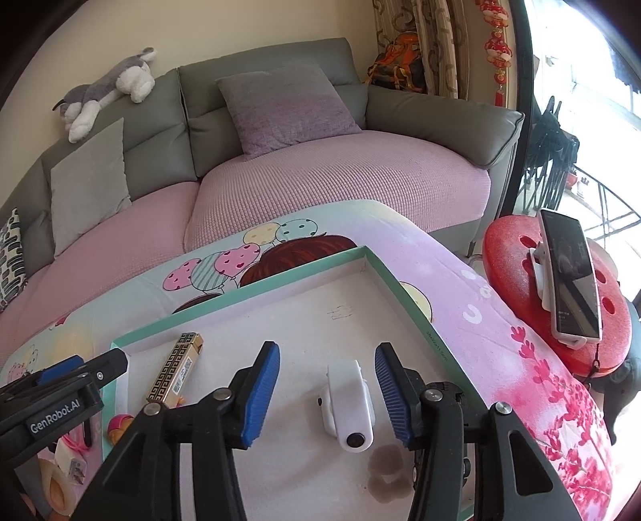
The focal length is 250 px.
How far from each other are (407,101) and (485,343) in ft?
3.054

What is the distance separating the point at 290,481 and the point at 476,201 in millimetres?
728

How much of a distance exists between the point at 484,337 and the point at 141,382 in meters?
0.324

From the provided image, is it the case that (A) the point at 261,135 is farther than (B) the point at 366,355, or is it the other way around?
(A) the point at 261,135

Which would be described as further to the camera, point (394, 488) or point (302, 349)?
point (302, 349)

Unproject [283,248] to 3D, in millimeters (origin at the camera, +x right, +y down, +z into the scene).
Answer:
(-50, -42, 293)

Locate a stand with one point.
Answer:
[538,272]

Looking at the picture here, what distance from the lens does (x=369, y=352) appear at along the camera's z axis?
186 mm

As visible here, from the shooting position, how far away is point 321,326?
0.682ft

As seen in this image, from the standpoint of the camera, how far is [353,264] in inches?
9.22

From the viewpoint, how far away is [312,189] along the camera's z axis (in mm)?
441

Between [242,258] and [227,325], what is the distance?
10.4 cm

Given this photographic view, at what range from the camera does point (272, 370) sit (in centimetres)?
10.5

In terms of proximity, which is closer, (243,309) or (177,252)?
(243,309)

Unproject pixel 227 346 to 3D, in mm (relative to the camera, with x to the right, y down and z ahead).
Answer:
(-86, 56, 203)

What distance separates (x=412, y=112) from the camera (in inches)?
26.82

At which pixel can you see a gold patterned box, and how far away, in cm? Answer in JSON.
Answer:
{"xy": [174, 369], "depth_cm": 16.1}

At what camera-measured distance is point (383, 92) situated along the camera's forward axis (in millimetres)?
803

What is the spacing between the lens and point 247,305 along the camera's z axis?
221 millimetres

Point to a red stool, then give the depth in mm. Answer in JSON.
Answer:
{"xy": [517, 261], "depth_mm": 244}
